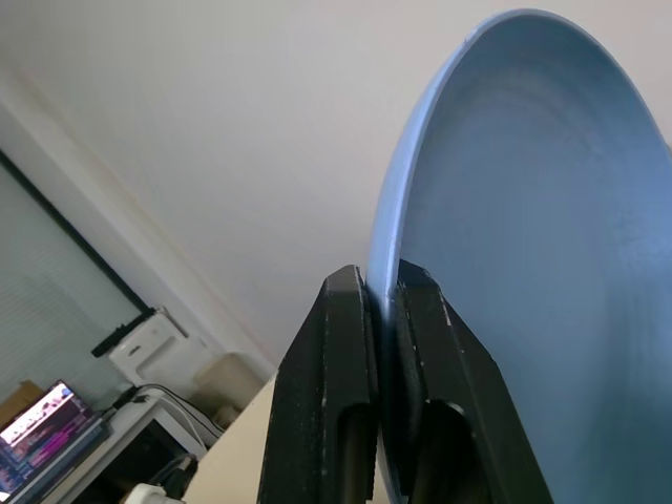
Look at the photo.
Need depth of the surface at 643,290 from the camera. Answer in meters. It's 0.185 meters away.
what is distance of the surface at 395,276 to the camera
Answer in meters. The camera is 0.076 meters from the surface at 395,276.
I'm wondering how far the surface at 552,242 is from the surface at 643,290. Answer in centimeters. I get 5.6 centimeters.
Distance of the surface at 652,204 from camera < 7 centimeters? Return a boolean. false
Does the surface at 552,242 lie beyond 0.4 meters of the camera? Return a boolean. false
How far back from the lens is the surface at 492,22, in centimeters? Estimated at 11.1 centimeters.
